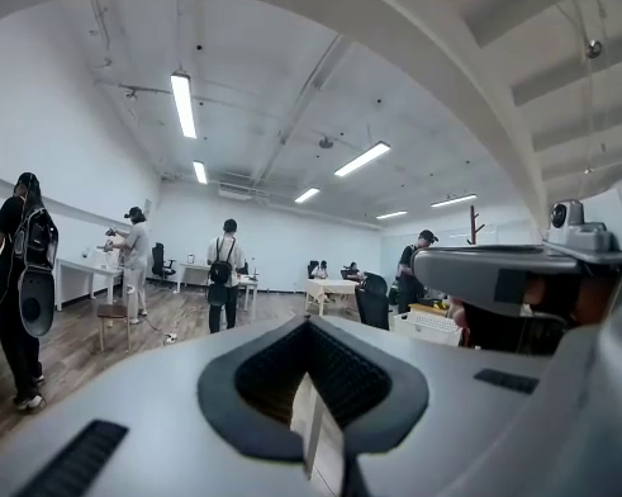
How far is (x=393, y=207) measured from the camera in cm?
577.8

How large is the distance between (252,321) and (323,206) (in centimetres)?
386.7

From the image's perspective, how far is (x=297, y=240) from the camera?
5.620 meters

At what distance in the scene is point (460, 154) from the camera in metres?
2.849

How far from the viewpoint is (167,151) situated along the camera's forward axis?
307.2 cm

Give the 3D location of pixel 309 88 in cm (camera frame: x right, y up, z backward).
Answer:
(-0.5, 195.3, -184.8)

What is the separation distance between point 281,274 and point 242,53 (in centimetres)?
502.8

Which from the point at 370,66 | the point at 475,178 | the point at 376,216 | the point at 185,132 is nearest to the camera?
the point at 370,66

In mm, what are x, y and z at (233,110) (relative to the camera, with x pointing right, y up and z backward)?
(-1131, 1980, -2214)

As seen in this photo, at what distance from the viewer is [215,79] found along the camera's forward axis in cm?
161.2

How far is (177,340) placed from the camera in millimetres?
1996

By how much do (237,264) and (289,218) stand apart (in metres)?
3.344

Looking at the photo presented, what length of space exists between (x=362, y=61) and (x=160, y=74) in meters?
2.370

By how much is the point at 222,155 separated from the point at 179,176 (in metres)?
1.495

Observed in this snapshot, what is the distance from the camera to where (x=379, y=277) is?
58.81 inches

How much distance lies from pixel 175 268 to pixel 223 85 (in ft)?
13.936

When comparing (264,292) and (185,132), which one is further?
(264,292)

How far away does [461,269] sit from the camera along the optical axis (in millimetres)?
85

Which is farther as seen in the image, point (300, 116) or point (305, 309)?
point (305, 309)

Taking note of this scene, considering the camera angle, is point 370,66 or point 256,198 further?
point 256,198

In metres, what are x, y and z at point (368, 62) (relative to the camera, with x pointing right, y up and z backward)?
(0.649, 2.003, -1.463)

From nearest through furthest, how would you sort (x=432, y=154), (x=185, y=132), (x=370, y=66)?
(x=370, y=66)
(x=185, y=132)
(x=432, y=154)

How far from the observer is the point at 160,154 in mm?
3107
